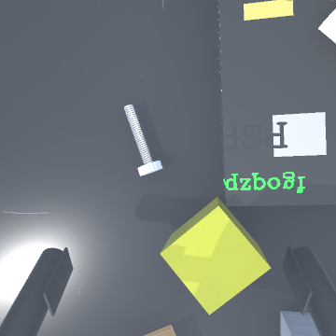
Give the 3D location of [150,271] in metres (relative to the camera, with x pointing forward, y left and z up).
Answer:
(0.141, 0.009, -0.055)

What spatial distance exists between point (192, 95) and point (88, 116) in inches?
2.27

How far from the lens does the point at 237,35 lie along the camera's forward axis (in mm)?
111

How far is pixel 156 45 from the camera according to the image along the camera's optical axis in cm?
14.0

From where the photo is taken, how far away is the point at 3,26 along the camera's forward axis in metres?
0.155

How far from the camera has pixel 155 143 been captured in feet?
0.460

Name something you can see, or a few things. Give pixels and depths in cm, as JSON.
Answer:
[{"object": "bolt", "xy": [141, 143], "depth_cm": 13.4}, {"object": "block", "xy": [215, 256], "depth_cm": 10.5}]

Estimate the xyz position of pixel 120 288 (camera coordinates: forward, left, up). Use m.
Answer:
(0.144, 0.026, -0.065)

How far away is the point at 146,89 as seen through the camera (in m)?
0.141

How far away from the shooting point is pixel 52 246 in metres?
0.151

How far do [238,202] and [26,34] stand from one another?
14.7 cm

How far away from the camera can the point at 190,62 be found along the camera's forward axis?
13.7 cm

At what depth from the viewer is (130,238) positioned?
0.143m
